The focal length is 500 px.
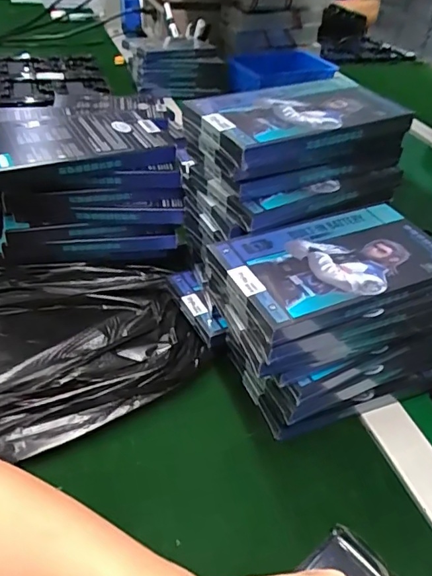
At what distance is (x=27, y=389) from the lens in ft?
1.326

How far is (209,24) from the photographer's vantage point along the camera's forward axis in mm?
1009

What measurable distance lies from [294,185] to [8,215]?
0.262 meters

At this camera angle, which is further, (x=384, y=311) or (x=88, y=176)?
(x=88, y=176)

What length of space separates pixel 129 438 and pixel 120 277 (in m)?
0.175

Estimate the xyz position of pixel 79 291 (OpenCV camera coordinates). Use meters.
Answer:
(-0.135, 0.003, 0.490)

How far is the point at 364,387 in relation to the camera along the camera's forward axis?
39.4 cm

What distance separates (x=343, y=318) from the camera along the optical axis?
33.0 centimetres

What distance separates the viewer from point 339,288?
1.097ft

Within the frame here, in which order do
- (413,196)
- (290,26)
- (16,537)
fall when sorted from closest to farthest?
1. (16,537)
2. (413,196)
3. (290,26)

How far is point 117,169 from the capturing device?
1.461 feet

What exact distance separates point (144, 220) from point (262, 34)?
2.329 ft

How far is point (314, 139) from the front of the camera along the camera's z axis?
1.212 ft

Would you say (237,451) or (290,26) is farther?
(290,26)

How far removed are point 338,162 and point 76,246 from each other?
25.4cm

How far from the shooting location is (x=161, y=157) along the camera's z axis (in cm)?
45.6

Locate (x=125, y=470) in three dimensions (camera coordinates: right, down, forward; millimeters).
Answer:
(-67, 135, 366)

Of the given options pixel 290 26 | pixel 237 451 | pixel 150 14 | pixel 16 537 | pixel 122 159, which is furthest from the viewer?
pixel 150 14

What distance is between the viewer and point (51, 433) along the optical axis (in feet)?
1.229

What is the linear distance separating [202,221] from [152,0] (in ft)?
3.326

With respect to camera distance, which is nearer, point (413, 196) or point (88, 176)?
point (88, 176)

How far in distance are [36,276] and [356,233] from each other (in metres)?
0.303

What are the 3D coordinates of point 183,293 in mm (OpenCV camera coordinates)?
(-31, 5, 480)
